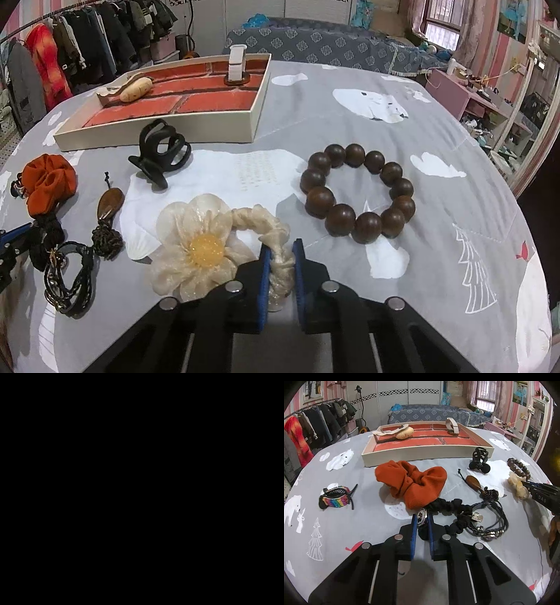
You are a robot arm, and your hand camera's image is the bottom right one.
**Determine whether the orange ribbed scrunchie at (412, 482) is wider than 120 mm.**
no

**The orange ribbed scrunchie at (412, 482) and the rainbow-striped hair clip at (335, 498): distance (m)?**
approximately 0.135 m

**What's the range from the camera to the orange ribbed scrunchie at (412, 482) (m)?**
approximately 0.132 m

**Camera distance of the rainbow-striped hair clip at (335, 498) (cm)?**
approximately 13.5 cm

